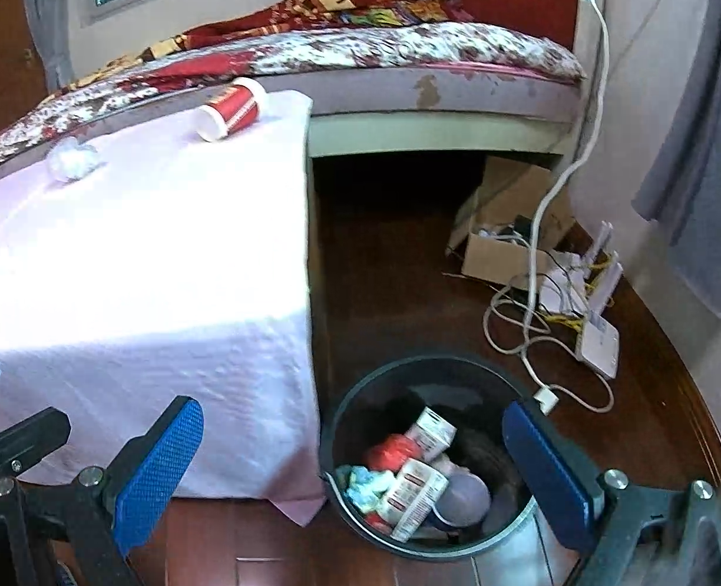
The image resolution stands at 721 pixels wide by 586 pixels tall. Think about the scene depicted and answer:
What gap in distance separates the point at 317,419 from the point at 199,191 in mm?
236

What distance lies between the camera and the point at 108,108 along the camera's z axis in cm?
56.5

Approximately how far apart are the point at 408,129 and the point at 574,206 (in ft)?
1.830

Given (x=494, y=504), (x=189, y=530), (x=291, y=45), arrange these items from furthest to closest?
1. (x=291, y=45)
2. (x=189, y=530)
3. (x=494, y=504)

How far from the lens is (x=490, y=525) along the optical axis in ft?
1.149

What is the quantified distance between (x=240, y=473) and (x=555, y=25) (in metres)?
1.208

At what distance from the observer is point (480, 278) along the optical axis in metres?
0.826

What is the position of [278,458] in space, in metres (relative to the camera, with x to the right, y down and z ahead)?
(-0.086, 0.176, 0.350)

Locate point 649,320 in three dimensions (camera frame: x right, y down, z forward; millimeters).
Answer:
(687, 64, 658)

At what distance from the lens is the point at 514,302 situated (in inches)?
31.21

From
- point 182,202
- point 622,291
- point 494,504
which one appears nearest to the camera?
point 182,202

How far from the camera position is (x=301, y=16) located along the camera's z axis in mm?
1184

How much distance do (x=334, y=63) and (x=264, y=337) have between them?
617 millimetres

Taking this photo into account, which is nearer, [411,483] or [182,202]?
[182,202]

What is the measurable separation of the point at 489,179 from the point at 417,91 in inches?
14.49

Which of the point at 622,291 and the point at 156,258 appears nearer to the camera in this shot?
the point at 156,258

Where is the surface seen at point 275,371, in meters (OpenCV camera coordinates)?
(-0.058, 0.054, 0.239)

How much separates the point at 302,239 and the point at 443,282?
2.147 feet

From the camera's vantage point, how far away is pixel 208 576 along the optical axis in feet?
1.300

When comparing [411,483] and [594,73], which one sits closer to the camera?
[411,483]

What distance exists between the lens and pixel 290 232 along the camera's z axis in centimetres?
24.5

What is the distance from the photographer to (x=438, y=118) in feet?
2.412

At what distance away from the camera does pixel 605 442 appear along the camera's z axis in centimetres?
53.5
